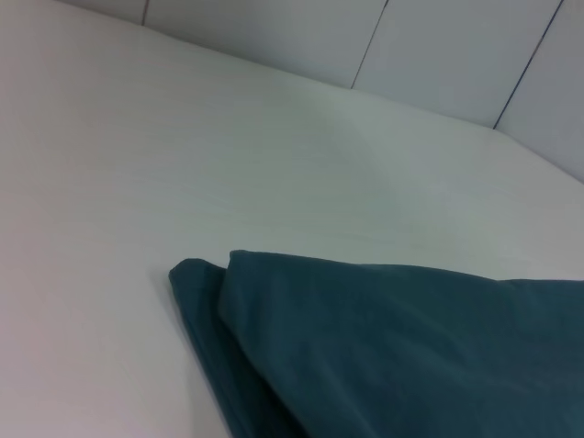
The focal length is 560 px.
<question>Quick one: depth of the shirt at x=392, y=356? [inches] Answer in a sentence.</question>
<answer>The shirt at x=392, y=356 has a depth from the camera of 13.3 inches.</answer>
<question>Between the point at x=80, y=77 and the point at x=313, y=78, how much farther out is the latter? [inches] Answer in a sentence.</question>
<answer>The point at x=313, y=78 is more remote from the camera than the point at x=80, y=77 by 17.9 inches.</answer>
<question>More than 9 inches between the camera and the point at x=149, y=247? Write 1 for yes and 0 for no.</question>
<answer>1</answer>
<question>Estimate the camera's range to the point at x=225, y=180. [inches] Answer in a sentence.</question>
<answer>From the lens, the point at x=225, y=180 is about 19.0 inches away.</answer>
